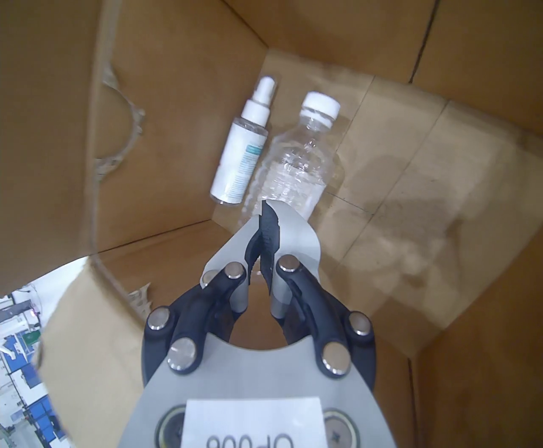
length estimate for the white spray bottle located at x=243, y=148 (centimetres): 13.9
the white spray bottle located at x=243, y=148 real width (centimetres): 3.9
